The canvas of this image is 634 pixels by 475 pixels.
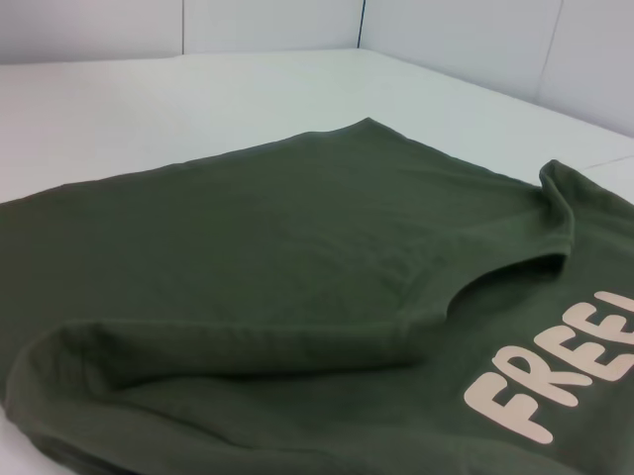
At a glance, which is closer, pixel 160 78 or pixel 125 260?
pixel 125 260

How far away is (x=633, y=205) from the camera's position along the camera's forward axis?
535 millimetres

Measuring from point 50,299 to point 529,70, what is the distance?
79.7 cm

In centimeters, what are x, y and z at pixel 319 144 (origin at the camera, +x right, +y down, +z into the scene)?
(0.9, -10.2, 63.5)

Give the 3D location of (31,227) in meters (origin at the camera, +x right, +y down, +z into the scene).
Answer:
(-0.192, -0.010, 0.419)

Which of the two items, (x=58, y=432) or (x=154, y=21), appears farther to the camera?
(x=154, y=21)

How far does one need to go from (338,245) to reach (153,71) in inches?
19.45

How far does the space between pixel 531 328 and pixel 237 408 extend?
0.643 feet

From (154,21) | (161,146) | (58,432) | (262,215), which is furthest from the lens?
(154,21)

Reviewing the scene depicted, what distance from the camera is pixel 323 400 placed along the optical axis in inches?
11.82

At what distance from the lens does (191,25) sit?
0.912 m

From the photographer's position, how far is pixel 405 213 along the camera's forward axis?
508 mm

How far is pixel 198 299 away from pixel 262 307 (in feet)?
0.128

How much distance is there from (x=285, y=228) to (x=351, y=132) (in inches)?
10.08

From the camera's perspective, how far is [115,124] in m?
0.622

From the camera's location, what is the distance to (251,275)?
1.301ft

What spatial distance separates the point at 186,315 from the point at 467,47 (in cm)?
79.8

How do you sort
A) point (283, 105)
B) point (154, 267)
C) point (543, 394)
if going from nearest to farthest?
point (543, 394) < point (154, 267) < point (283, 105)

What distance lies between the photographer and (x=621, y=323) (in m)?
0.389

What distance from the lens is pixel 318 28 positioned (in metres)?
1.059

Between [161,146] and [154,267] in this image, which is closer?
[154,267]

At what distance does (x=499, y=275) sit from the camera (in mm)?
427

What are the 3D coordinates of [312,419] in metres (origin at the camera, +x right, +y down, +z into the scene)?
(0.001, 0.085, 0.287)
